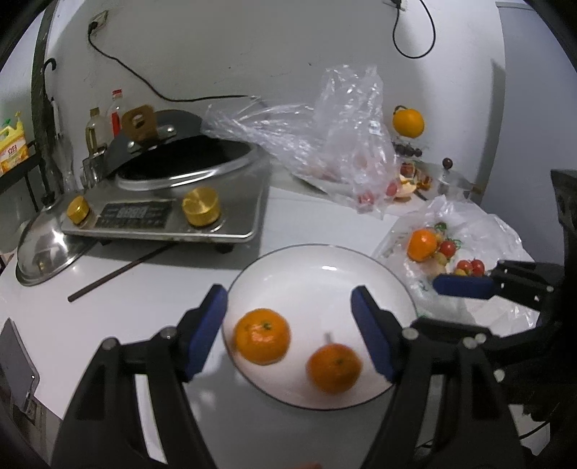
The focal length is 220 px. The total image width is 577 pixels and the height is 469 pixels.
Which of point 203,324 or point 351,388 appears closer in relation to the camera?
point 203,324

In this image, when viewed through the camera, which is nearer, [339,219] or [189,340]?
[189,340]

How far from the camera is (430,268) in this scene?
0.824 ft

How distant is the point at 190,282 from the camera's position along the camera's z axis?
0.238 m

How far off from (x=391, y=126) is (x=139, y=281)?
76.8 centimetres

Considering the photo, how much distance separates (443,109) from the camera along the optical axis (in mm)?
563

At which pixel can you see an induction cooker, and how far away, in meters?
(173, 212), 0.230 meters

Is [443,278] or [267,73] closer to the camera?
[443,278]

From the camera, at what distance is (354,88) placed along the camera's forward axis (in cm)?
31.3

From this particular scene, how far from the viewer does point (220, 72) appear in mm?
481

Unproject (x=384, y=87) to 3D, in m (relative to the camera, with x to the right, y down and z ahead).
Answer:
(0.306, -0.456, 0.534)

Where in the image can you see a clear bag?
(324, 144)

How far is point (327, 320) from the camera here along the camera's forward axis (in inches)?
7.83

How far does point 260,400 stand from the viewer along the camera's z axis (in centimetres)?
13.6

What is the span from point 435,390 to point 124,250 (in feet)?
1.397

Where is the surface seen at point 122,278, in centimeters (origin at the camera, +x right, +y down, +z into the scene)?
(-21.8, 6.0, 22.9)

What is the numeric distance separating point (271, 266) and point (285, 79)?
0.549 m

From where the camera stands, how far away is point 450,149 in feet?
2.144

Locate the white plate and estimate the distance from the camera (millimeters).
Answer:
(317, 274), 240 millimeters

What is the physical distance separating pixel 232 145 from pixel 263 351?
0.343 metres
